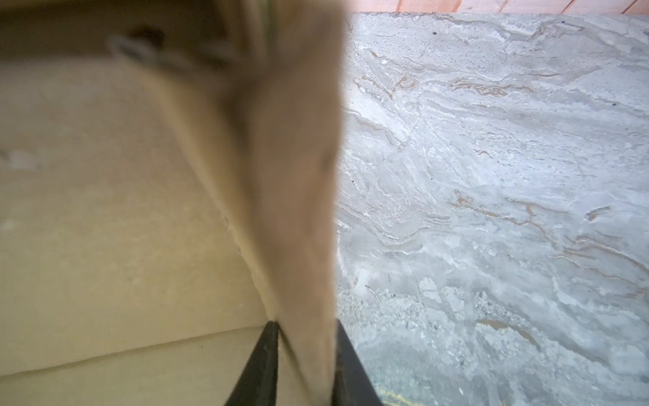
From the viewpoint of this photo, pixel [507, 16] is 11 in away.
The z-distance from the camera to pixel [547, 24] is 11 in.
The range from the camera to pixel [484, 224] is 8 in.
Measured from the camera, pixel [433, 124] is 9 in away.
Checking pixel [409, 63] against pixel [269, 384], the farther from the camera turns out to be pixel [409, 63].
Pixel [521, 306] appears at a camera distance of 7 in.
